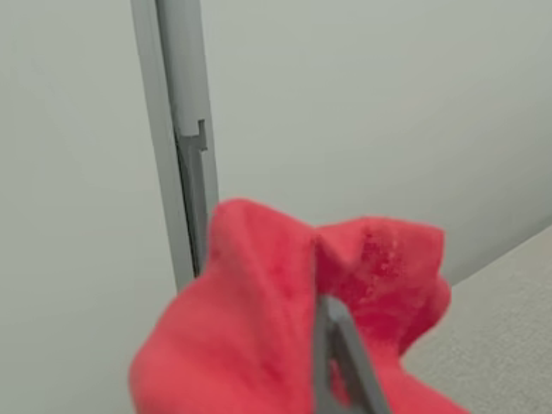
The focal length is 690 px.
> Estimate the camera's range to point 219,383.
Somewhere near 0.078 m.
> Is the distance from the camera to point 534,185 smaller than the distance from the camera to point 414,190?
no
> At what distance from the camera does point 432,202 appear?
1.101 m, roughly.
> Is it the case that point 129,16 is closer to the camera than point 370,281?
no
> Report the depth value at point 89,404.
That's 0.745 m.
